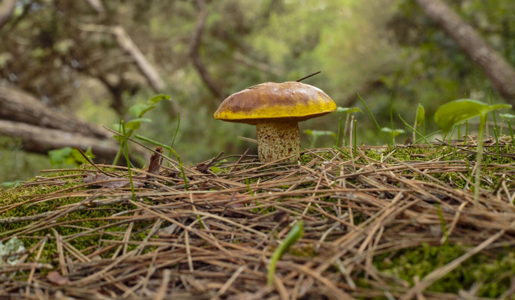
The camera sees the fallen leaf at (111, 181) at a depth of twenty-five centimetres.
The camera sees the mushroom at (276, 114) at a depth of twenty-five centimetres.
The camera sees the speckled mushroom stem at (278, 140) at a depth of twenty-nine centimetres.
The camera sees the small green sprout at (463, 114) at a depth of nineteen centimetres.
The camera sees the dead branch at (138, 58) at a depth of one hundred twenty-eight centimetres.
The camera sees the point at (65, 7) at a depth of ninety-eight centimetres.
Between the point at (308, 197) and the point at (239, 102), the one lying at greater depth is the point at (239, 102).
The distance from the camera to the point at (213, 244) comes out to nineteen centimetres.
